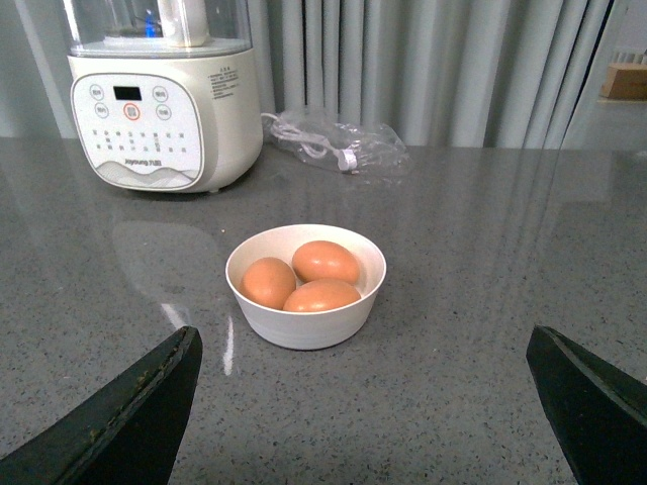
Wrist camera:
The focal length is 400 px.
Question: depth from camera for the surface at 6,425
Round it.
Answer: Around 24 centimeters

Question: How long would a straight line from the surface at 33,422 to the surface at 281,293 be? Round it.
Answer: Around 17 centimeters

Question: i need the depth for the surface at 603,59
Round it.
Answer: Around 63 centimeters

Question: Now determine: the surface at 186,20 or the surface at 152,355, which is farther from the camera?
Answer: The surface at 186,20

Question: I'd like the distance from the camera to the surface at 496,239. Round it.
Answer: Around 43 centimeters

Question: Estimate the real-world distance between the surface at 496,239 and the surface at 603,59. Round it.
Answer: Around 43 centimeters

